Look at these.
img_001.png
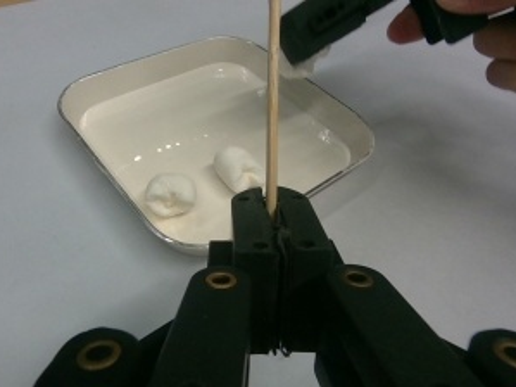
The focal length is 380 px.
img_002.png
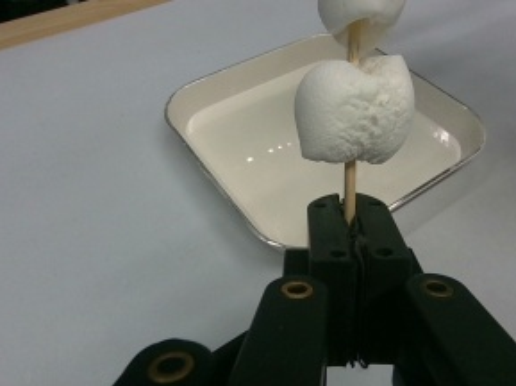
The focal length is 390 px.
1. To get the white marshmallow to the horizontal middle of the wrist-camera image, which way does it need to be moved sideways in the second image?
Left.
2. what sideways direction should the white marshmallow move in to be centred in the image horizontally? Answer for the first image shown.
Right.
